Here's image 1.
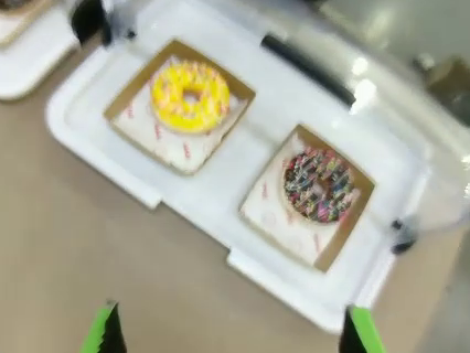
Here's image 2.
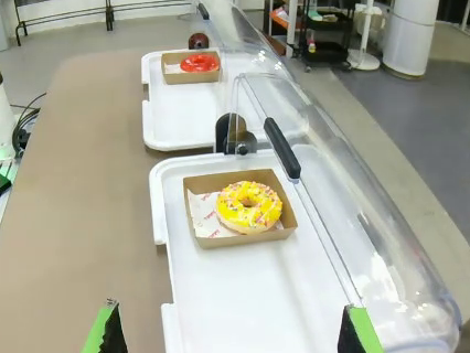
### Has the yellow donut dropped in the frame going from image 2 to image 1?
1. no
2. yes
1. no

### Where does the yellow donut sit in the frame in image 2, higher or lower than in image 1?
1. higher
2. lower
2. lower

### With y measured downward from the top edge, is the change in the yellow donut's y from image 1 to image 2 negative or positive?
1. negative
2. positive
2. positive

